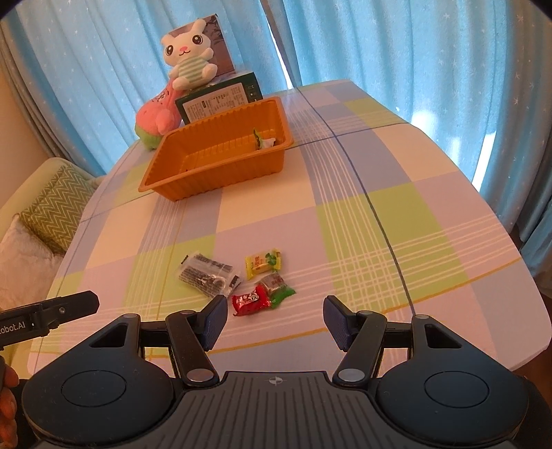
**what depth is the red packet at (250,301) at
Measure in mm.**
about 258mm

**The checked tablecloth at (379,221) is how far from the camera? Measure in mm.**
about 303mm

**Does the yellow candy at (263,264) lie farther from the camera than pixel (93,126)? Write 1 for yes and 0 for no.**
0

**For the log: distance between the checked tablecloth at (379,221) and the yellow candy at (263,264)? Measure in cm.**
about 15cm

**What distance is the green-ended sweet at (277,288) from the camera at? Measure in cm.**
about 26cm

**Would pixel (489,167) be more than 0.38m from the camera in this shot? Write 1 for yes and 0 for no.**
1

